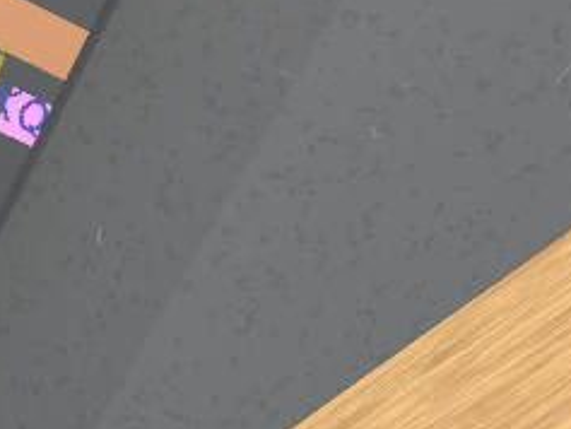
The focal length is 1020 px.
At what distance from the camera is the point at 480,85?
0.253 meters

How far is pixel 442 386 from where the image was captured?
2.024ft

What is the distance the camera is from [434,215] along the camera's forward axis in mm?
263

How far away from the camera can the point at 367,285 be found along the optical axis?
0.878 ft

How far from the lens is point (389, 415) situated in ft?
2.056

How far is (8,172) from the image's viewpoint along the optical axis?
221 mm
